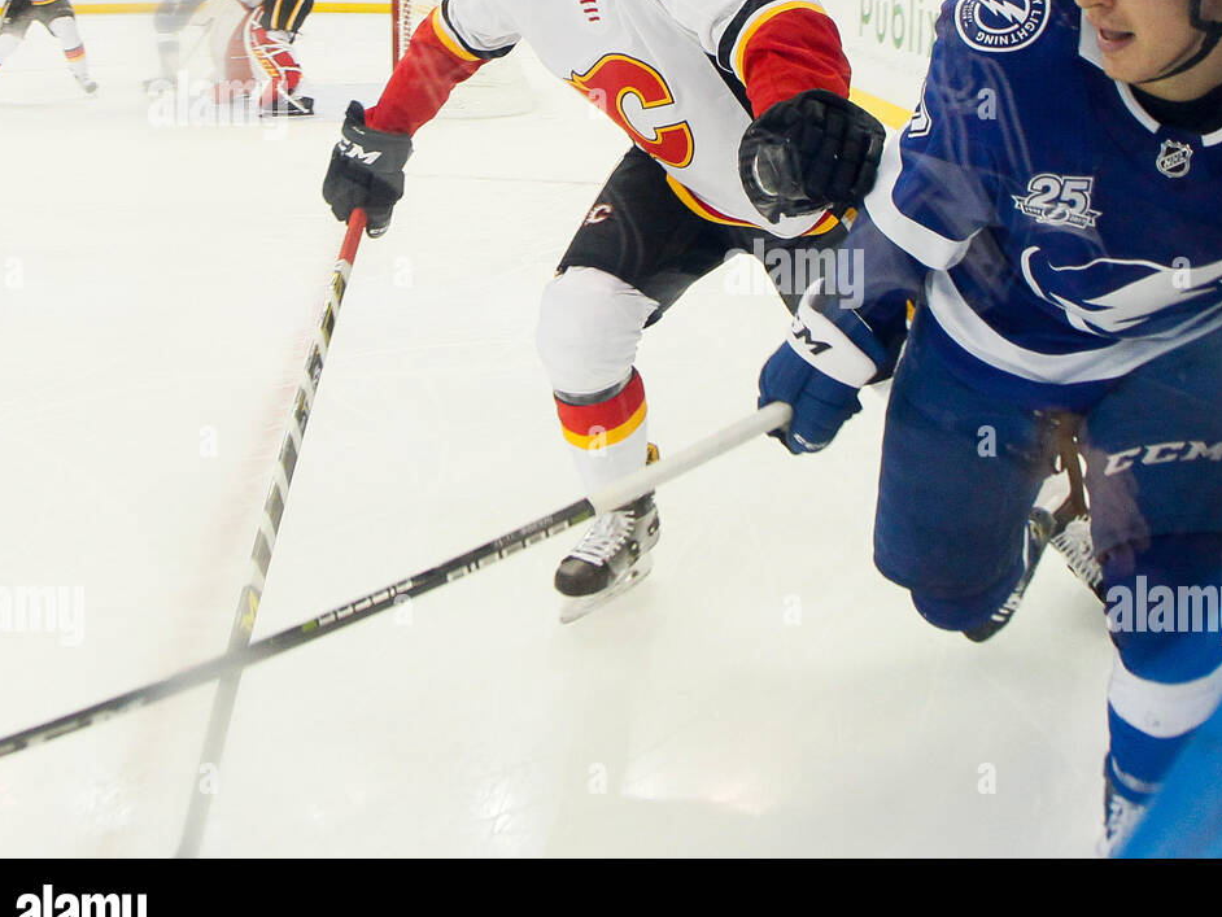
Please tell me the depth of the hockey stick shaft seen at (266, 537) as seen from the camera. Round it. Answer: About 11 ft
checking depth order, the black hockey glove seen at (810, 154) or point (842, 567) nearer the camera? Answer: The black hockey glove seen at (810, 154)
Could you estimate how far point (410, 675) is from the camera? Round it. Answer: About 10 ft
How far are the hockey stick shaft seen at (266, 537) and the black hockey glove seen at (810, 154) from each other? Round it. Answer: About 4 ft
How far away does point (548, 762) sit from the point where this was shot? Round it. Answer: About 10 ft
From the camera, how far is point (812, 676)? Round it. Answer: About 10 ft
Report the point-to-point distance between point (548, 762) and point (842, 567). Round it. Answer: About 3 ft
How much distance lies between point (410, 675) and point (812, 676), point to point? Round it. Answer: About 2 ft
